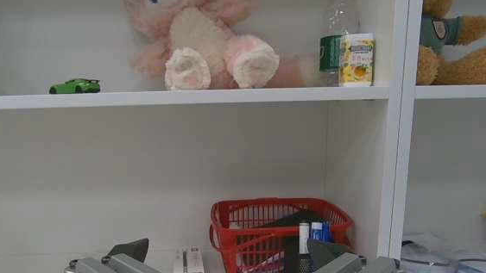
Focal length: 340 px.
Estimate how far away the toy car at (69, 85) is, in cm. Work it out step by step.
Physical size ≈ 7.8 cm
Opposite edges: (51, 86), (99, 85)
Size in the image = √((99 − 51)² + (86 − 85)²) = 48 px
Distance from the camera = focal length × physical size ÷ size in the image = 340 × 7.8 ÷ 48 = 55.2 cm
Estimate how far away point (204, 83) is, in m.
0.523
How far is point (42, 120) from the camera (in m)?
0.708
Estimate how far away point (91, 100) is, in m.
0.468
